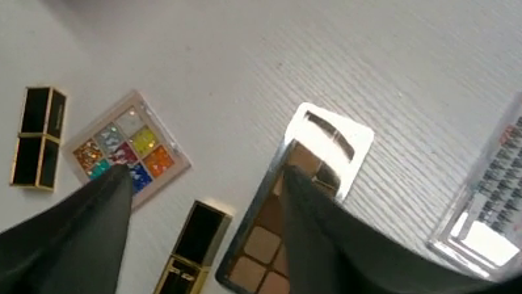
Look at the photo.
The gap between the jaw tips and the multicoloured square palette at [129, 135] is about 23.1 cm.
